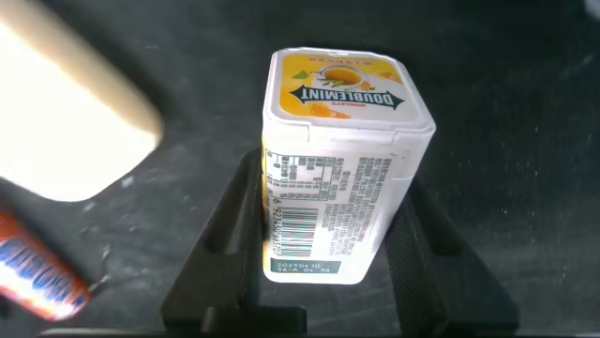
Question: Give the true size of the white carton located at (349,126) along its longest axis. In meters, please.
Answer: Roughly 0.096 meters

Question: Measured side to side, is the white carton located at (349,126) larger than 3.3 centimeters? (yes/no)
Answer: Yes

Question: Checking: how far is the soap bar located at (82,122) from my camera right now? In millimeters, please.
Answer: Roughly 105 millimeters

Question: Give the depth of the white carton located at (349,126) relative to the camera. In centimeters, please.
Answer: Roughly 8.3 centimeters

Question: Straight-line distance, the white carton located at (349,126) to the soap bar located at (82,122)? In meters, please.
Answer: Roughly 0.092 meters

